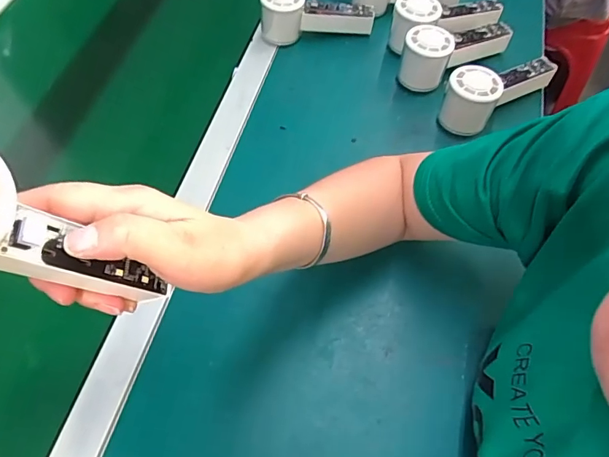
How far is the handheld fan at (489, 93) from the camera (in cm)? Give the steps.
Opposite edges: (441, 127), (543, 56)
True size ≈ 14.6 cm
Apparent size = √((543 − 441)² + (127 − 56)²) = 124 px
Focal length ≈ 460 px
Depth = focal length × true size ÷ apparent size = 460 × 14.6 ÷ 124 = 54.2 cm
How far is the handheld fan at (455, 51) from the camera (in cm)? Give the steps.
Opposite edges: (403, 47), (508, 45)
True size ≈ 13.2 cm
Apparent size = √((508 − 403)² + (47 − 45)²) = 105 px
Depth = focal length × true size ÷ apparent size = 460 × 13.2 ÷ 105 = 57.8 cm
